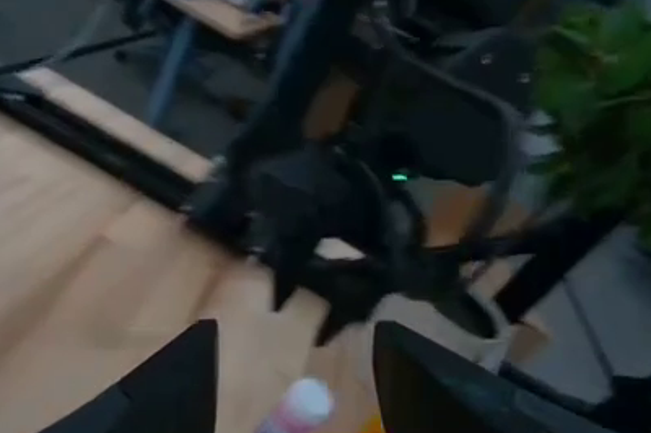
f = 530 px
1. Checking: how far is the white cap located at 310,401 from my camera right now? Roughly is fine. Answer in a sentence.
The white cap located at 310,401 is at a depth of 45 centimetres.
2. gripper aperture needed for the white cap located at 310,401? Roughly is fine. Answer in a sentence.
In reality, the white cap located at 310,401 is 4 centimetres wide.
